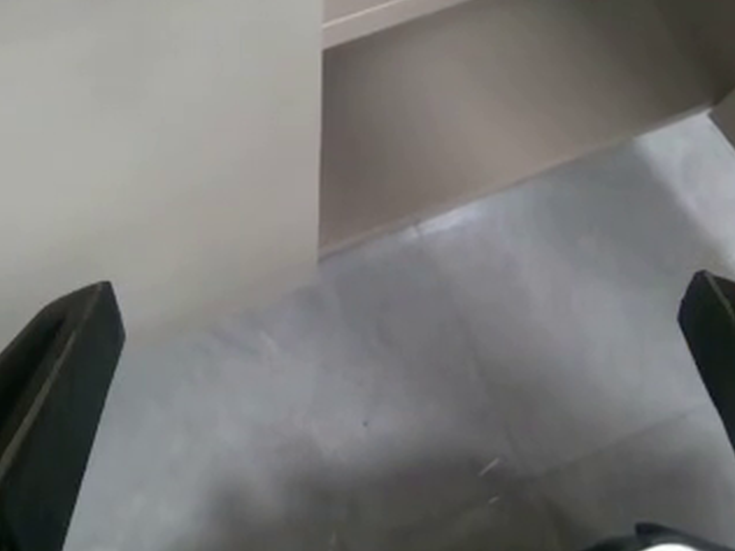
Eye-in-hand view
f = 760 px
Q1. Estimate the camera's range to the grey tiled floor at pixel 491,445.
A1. 705 millimeters

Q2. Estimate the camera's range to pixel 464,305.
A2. 737 millimeters

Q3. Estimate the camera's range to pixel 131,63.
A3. 274 millimeters

